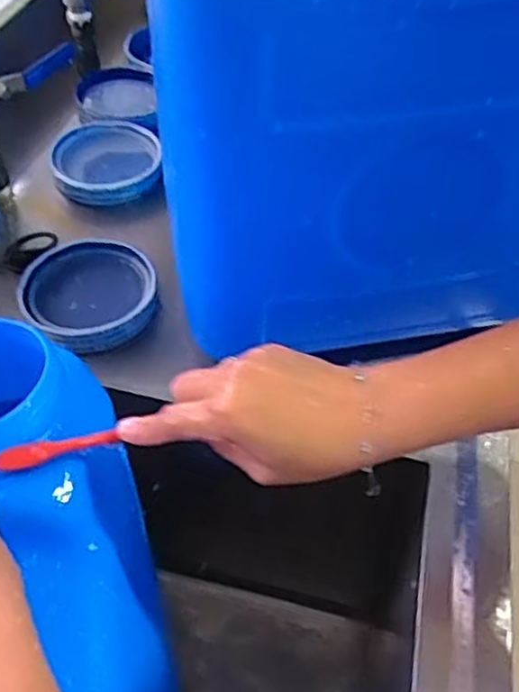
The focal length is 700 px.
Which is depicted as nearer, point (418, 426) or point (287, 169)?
point (418, 426)

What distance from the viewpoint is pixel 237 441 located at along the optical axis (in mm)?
387

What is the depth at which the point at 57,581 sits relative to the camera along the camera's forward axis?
405 mm

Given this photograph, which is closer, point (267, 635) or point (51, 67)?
point (51, 67)

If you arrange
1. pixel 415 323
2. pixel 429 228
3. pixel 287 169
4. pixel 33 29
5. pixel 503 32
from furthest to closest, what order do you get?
pixel 33 29 > pixel 415 323 > pixel 429 228 > pixel 287 169 > pixel 503 32

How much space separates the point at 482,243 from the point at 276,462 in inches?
9.64

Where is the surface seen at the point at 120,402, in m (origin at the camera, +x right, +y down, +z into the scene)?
(-0.117, 0.046, 0.595)

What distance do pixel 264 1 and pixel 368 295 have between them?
25.5 cm

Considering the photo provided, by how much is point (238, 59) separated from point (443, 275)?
0.248 meters

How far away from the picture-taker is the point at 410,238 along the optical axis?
492mm

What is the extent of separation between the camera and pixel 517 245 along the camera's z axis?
529 millimetres

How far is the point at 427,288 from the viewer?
0.547 meters

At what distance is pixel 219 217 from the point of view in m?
0.471

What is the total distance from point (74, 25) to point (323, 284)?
0.544 m

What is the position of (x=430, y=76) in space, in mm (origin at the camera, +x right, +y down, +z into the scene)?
(99, -156, 391)

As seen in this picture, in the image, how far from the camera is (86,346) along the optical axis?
1.977 ft

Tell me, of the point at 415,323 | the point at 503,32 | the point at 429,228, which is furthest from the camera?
the point at 415,323

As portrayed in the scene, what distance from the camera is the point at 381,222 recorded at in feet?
1.558

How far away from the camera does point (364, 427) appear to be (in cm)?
38.5

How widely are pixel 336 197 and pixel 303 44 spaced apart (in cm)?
11.6

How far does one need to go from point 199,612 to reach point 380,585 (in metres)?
0.210

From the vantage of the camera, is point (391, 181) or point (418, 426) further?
point (391, 181)

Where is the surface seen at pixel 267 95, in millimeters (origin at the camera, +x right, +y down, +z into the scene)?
(4, -143, 387)
